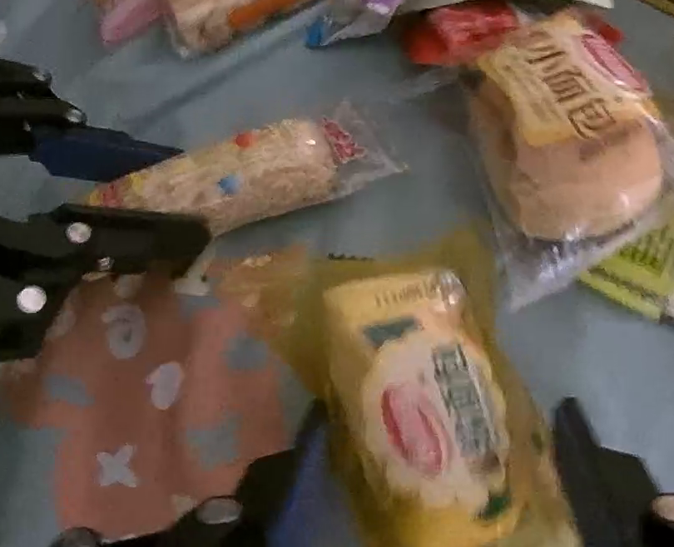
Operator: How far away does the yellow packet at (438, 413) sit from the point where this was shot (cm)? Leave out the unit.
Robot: 10.3
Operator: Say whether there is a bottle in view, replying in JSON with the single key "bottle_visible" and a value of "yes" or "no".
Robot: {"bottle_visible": "no"}
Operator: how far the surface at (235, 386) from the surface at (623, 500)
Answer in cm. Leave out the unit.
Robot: 12.3
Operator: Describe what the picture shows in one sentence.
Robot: Black gripper jaws reach in among several wrapped snacks, including a yellow packet, a bread roll in clear wrapping and a pale grainy bar, on a grey-blue surface.
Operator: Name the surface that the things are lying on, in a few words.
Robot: A plain grey-blue surface
